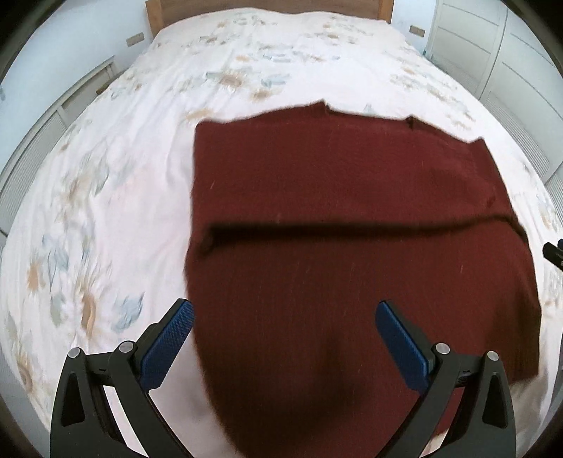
How far off is the point at x=371, y=388 from whoever took this picture (cm)? Just the number.
=> 11.7
I'd like the distance from the camera to the point at x=305, y=347. (Unit: cm) Just the number.
=> 13.5
am i right that the point at x=401, y=222 is further from camera than the point at x=266, y=347
True or false?
=> True.
Could you check which is nearer to the camera, the point at x=368, y=255 or the point at x=257, y=384?
=> point at x=257, y=384
How far does the camera sit from the point at x=115, y=263 (cm)? Just the number.
=> 17.5
